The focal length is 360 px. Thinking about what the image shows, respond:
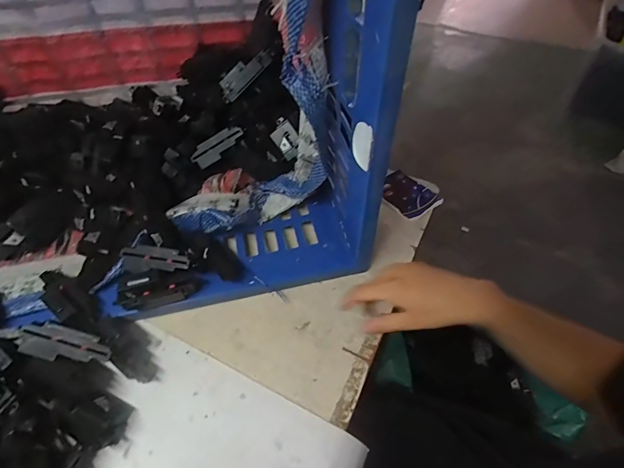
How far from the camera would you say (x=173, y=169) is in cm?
55.0

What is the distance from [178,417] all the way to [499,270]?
146.3 cm

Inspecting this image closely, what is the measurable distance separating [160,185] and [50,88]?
11.61 inches

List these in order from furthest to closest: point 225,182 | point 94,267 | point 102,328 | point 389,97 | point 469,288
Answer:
1. point 225,182
2. point 94,267
3. point 102,328
4. point 469,288
5. point 389,97

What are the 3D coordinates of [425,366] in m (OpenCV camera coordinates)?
(0.249, 0.290, 0.777)

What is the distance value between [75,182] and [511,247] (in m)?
1.420

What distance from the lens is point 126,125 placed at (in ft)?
1.984

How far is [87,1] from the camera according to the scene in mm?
548

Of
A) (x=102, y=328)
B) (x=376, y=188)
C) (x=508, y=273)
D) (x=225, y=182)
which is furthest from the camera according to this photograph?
(x=508, y=273)

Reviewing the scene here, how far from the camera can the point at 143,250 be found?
0.466m

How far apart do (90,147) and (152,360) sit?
0.371 m

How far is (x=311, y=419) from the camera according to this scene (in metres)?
0.395

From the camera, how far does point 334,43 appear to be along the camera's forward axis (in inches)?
14.72

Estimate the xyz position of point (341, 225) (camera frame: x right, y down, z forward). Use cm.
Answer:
(4.4, -1.2, 52.0)

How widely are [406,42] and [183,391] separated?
424mm

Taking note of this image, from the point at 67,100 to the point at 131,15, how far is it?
187mm

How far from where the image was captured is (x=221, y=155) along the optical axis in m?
0.577

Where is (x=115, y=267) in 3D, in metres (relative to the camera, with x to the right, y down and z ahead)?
(-0.263, 0.045, 0.476)

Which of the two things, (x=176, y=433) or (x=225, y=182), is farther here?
(x=225, y=182)

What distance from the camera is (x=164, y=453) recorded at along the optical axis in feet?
1.237

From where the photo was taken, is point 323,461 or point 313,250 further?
point 313,250

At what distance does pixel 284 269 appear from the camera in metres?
0.498

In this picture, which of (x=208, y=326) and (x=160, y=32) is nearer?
(x=208, y=326)
